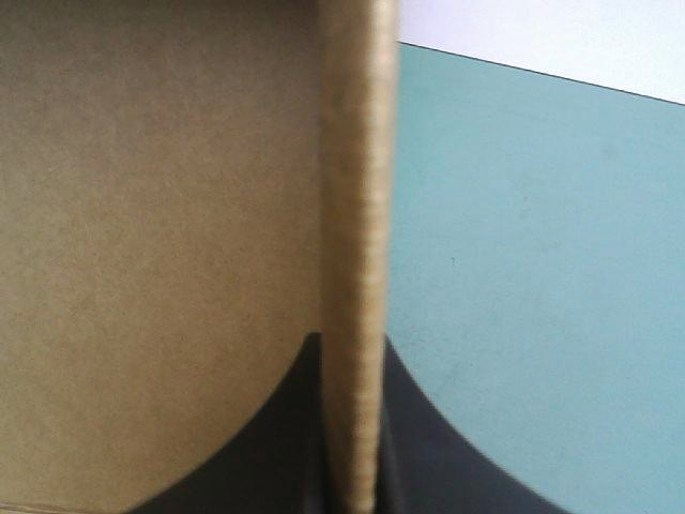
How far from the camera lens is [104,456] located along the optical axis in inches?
7.26

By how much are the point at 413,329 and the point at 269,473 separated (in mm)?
372

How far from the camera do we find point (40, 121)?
0.170m

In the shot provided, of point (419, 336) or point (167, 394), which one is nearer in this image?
point (167, 394)

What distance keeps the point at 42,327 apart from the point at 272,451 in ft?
0.463

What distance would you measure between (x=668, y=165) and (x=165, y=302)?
465 millimetres

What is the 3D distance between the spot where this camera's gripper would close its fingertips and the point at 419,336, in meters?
0.316

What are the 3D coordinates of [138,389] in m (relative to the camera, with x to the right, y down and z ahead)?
(-0.068, 0.053, 0.180)

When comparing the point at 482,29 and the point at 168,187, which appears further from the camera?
the point at 482,29

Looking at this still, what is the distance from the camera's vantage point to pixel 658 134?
1.591ft

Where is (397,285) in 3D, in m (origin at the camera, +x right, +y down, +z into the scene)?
(0.048, 0.045, 0.446)

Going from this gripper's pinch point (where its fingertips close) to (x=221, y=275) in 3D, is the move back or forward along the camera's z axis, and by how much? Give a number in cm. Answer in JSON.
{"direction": "forward", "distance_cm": 4.9}

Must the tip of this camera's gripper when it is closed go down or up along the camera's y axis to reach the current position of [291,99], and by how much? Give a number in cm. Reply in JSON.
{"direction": "up", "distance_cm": 7.2}

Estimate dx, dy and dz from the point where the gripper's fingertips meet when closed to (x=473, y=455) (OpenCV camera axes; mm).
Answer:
(17, -1, -48)

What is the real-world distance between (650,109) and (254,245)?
1.538ft

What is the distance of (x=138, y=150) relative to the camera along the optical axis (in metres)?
0.168

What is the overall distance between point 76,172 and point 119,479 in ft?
0.347

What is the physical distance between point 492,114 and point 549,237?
131mm

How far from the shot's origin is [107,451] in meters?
0.184

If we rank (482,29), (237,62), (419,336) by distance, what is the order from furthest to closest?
(482,29)
(419,336)
(237,62)

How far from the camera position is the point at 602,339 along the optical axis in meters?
0.418

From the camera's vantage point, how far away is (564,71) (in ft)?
1.692

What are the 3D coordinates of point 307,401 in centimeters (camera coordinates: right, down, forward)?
(-0.6, 2.8, 8.8)

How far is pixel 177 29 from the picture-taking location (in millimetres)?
161

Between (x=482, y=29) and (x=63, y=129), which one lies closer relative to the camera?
(x=63, y=129)

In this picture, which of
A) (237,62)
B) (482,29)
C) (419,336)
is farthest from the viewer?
(482,29)

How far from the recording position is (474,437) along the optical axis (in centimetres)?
39.7
